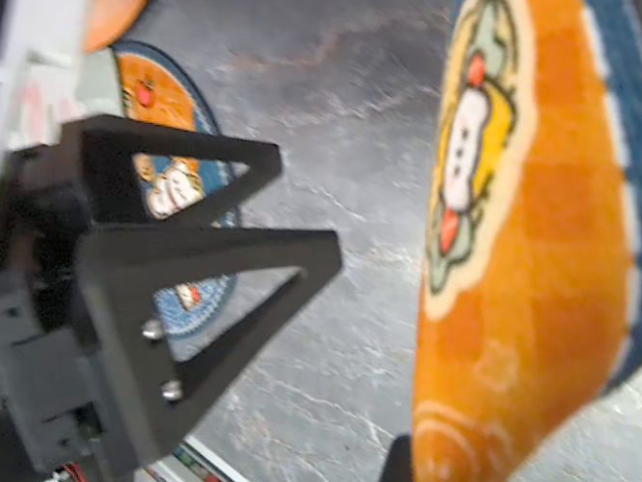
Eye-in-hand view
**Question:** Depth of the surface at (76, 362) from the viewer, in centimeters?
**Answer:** Roughly 19.6cm

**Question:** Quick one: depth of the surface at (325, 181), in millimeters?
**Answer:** Roughly 327mm

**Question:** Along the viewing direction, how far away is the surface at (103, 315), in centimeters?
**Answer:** Roughly 18.5cm

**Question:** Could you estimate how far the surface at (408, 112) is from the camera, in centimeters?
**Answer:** Roughly 28.4cm

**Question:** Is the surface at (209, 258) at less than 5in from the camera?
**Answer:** No

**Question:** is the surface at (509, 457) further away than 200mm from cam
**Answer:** No

